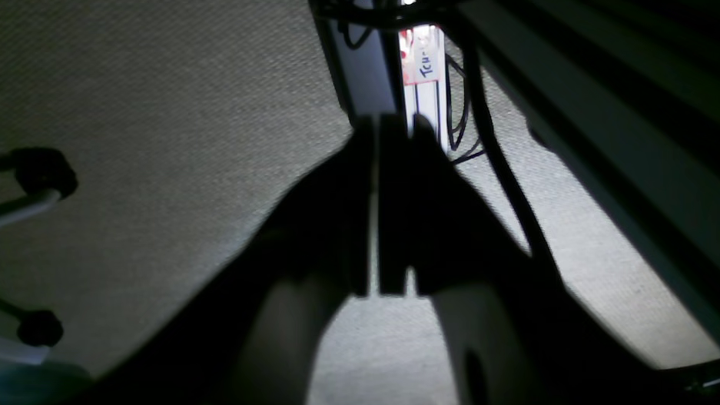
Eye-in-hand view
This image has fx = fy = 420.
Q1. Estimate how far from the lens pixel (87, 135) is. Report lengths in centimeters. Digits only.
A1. 63.7

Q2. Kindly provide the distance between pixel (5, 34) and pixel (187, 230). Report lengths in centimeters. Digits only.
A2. 36.3

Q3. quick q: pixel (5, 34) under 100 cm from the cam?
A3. Yes.

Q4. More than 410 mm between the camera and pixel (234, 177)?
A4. Yes.

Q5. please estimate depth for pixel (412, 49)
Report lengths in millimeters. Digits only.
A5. 533

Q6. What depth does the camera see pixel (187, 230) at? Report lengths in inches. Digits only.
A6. 29.7

